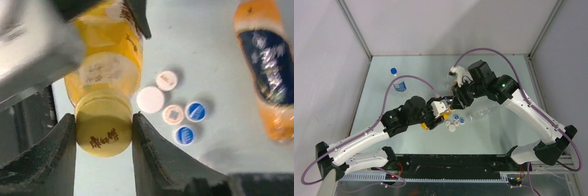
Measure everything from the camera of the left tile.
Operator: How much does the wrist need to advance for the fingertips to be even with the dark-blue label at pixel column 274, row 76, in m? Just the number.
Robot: 0.149
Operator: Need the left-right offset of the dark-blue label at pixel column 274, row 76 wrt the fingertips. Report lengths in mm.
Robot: right by 209
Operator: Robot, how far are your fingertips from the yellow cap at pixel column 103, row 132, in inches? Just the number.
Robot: 0.6
